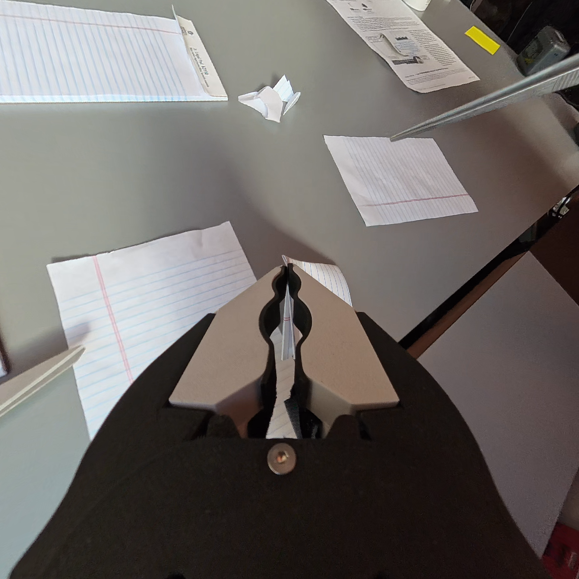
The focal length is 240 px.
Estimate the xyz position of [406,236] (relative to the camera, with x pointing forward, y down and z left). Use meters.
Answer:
(0.263, -0.057, -0.126)

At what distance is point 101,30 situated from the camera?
0.246 metres

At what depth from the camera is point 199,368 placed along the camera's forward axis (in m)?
0.074

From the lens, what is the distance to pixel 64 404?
0.141 metres

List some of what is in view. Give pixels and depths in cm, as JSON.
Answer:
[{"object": "crumpled paper scrap", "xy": [272, 97], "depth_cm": 27.5}, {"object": "tweezers", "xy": [469, 106], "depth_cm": 17.0}, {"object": "grey table", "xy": [219, 175], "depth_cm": 22.7}, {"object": "printed page", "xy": [404, 40], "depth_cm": 43.4}, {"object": "yellow note", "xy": [482, 40], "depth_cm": 54.1}, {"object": "lined sheet", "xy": [150, 307], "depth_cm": 17.1}]

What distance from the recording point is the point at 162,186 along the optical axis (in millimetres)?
207

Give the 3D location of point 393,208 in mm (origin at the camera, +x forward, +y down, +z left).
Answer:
(274, -91, -117)

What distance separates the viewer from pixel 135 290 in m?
0.172

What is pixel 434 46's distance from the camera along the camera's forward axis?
1.506ft

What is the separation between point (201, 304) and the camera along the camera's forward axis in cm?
18.1

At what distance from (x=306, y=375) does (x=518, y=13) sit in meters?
4.981

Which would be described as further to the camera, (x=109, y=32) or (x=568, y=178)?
(x=568, y=178)

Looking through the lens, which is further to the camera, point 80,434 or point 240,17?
point 240,17

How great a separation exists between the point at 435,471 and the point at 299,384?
0.038 m

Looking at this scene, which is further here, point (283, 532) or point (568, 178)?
point (568, 178)

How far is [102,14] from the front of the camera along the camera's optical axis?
0.835 feet

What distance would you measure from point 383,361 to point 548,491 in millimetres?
265

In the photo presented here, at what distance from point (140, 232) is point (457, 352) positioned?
0.294m
